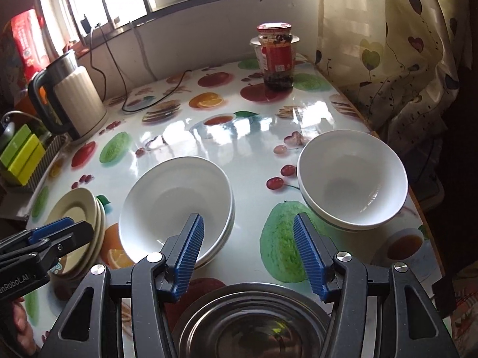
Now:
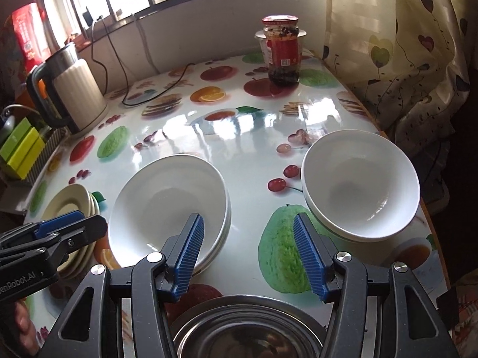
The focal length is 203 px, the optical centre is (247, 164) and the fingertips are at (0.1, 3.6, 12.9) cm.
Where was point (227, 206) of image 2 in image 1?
[231, 202]
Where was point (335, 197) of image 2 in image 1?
[330, 191]
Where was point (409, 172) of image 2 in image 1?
[398, 168]
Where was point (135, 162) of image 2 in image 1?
[135, 167]
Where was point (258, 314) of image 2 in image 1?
[262, 302]
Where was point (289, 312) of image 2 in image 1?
[292, 297]
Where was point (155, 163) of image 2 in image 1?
[160, 165]
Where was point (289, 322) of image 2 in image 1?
[292, 308]
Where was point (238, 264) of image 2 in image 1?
[240, 258]
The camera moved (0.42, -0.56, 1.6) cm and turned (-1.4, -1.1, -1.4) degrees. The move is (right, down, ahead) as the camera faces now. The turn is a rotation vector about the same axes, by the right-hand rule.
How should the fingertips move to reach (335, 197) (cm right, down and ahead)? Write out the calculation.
Same point in image 1: (330, 191)
Lens distortion: small
With the camera's turn undone = (330, 191) rotated by (1.4, 1.1, 1.4) degrees = (334, 188)
Disparity in y = 188 - 197 = -9 px, too small to triangulate
Estimated depth ≈ 19.0 cm
Right of the camera ≈ 8.9 cm
Down from the camera ≈ 3.3 cm
From the fingertips = (right, down, depth) - fingertips = (8.9, 3.3, 19.0) - (0.1, 3.6, 12.9) = (8.8, -0.3, 6.1) cm
Would the fingertips close on that exact spot? no
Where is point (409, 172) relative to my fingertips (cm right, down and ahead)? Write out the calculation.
Same point in image 1: (398, 168)
Lens distortion: too large to triangulate
Estimated depth ≈ 14.2 cm
Right of the camera ≈ 15.0 cm
Down from the camera ≈ 0.7 cm
From the fingertips = (right, down, depth) - fingertips = (15.0, 0.7, 14.2) - (0.1, 3.6, 12.9) = (14.9, -2.9, 1.3) cm
Would the fingertips close on that exact spot? no
